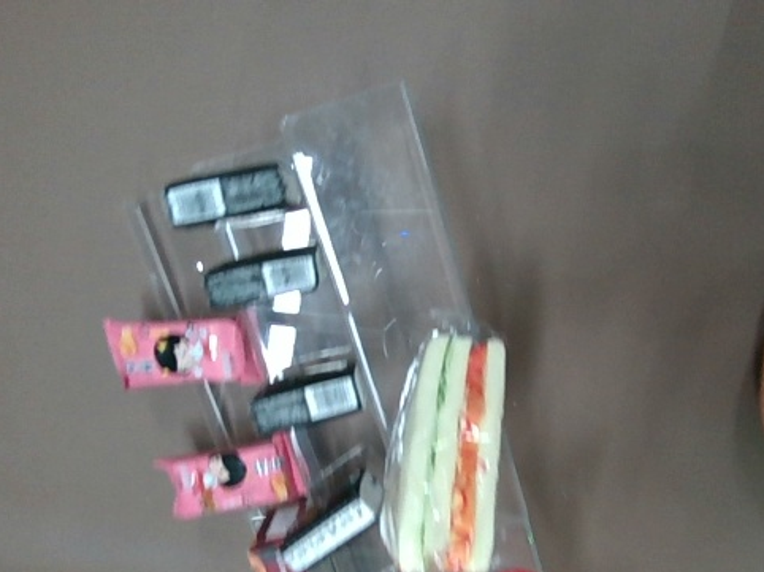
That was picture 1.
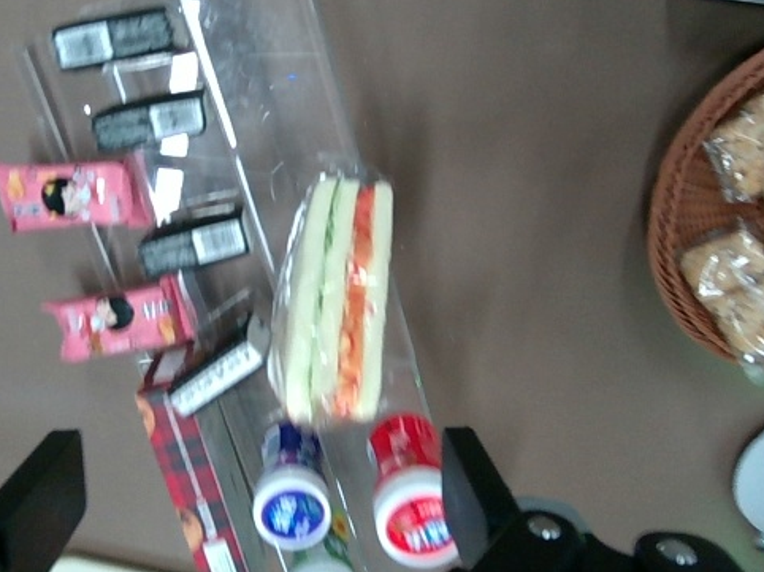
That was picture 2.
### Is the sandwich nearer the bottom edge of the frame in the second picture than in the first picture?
No

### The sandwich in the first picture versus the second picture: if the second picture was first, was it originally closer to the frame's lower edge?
No

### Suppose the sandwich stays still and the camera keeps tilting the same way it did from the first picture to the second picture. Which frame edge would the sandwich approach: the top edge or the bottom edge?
The top edge

